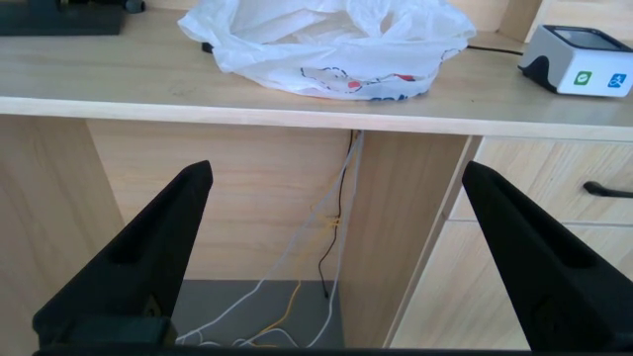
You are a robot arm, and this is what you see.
depth to the point at x=581, y=58 (cm): 40
the point at x=293, y=261 depth beyond the point at x=171, y=92 (cm): 82
depth reading for the bag seen at x=326, y=44 (cm): 33
the point at x=34, y=46 or the point at x=241, y=93 in front: point at x=241, y=93
the point at x=425, y=302 vs the point at x=555, y=141 nearer camera: point at x=555, y=141
distance from the bag seen at x=326, y=44 to the point at x=171, y=92 (cm): 17
